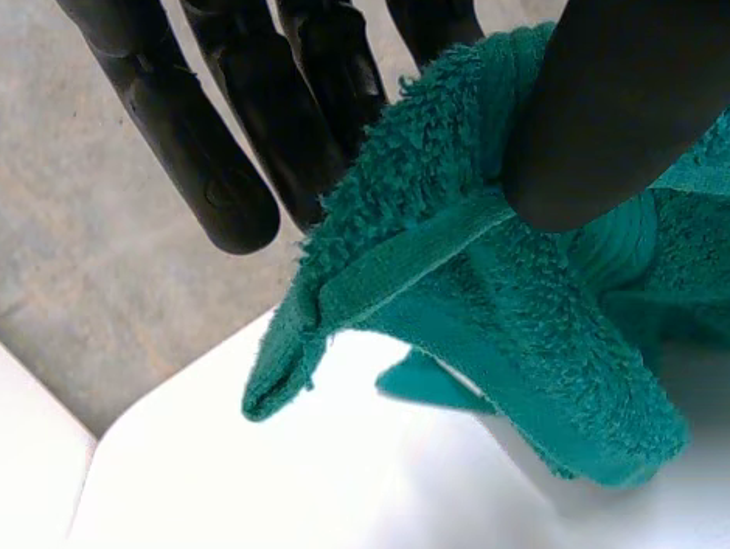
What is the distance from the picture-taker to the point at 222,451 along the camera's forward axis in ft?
1.392

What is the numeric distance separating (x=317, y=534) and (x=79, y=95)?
41.2cm

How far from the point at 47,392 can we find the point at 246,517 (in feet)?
0.997

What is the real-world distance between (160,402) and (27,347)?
0.130 meters

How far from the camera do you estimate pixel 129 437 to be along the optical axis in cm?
53.5

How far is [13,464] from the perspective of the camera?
45.6 cm

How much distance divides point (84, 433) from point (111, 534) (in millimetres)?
171

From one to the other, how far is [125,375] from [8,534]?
0.203m

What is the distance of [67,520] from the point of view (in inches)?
18.28

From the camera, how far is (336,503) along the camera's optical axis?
0.310 m

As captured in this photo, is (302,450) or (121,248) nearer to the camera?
(302,450)

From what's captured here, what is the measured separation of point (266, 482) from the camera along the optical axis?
36.2 cm

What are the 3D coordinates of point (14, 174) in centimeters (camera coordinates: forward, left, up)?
(52.3, 29.5, 8.4)

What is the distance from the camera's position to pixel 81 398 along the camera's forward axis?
590 mm

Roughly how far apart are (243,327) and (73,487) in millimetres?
197

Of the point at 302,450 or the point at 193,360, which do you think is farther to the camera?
the point at 193,360

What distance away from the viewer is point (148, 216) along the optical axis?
1.823 ft

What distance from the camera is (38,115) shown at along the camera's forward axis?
1.685ft

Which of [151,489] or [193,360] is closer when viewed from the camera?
[151,489]

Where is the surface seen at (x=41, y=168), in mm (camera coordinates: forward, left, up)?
(526, 275, 90)

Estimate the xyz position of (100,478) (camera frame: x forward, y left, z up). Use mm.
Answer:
(504, 211, -162)
